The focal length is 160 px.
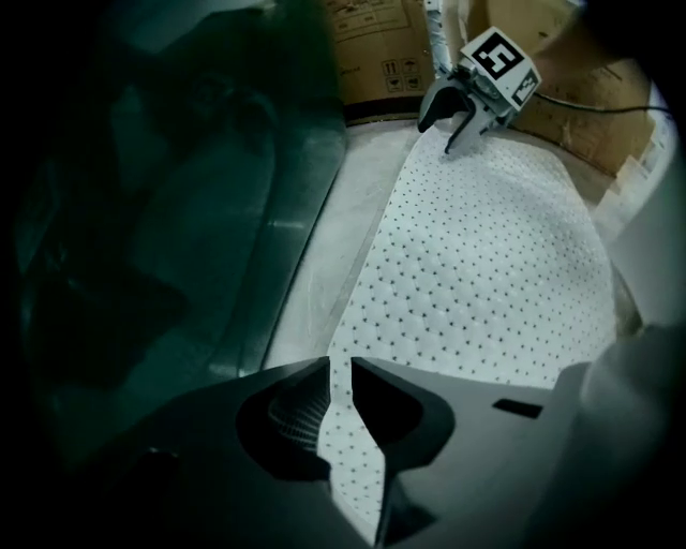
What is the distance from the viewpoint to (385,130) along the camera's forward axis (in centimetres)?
35.6

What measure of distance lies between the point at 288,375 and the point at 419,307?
0.463ft

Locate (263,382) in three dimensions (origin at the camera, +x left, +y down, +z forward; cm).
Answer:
(3.8, 5.1, 6.5)

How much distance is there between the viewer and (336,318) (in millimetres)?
183

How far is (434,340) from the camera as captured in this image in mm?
144

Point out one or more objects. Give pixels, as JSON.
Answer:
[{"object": "bathtub", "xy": [161, 214]}]

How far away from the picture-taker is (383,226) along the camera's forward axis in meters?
0.215

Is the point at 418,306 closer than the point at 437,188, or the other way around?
the point at 418,306

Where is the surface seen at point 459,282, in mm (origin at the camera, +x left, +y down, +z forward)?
(-130, 9, 158)

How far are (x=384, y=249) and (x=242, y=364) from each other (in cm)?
23.4

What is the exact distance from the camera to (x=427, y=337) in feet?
0.483

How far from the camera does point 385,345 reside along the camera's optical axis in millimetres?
156

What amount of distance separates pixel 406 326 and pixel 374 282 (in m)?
0.061

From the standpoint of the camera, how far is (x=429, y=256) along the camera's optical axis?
7.10 inches

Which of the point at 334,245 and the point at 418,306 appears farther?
the point at 334,245

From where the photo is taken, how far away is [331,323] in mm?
182

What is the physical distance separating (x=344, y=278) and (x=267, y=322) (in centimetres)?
11.4

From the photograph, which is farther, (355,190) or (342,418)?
(355,190)
